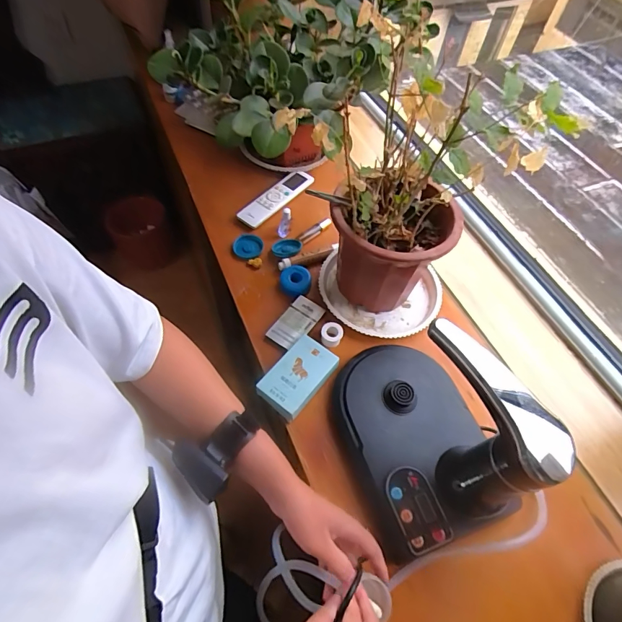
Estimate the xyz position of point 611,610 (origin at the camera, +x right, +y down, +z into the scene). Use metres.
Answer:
(0.355, 0.354, 0.475)

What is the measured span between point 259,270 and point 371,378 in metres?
0.290

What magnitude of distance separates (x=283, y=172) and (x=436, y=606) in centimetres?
78.2

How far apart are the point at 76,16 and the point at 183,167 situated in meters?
0.742

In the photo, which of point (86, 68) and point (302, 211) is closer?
point (302, 211)

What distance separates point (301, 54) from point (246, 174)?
9.65 inches

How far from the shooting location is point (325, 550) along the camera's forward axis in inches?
15.69

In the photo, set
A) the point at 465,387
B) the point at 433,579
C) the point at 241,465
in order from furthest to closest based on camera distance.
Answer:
the point at 465,387, the point at 433,579, the point at 241,465

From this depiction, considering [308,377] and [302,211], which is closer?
[308,377]

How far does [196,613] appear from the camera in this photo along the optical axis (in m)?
0.386

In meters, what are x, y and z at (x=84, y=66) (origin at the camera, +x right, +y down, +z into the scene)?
(-0.782, -0.844, 1.392)

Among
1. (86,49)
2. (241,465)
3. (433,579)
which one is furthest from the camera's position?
(86,49)

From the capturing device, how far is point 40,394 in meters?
0.258

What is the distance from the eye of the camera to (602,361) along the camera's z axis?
0.660 m

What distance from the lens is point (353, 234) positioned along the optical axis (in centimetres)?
56.1

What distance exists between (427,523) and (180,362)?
1.156ft

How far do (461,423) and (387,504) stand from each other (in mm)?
155

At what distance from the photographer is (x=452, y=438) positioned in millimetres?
553

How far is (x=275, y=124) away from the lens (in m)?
0.558

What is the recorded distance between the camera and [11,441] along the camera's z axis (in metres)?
0.227

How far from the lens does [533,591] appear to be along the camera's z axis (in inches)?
19.45

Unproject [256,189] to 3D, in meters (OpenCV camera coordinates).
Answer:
(-0.112, -0.250, 0.827)

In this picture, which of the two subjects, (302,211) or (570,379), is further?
(302,211)
